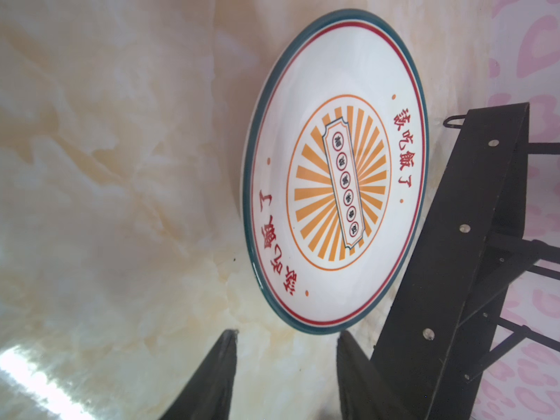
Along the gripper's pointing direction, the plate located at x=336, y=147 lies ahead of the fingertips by 11cm.
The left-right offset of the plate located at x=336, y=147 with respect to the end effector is 4cm to the right.
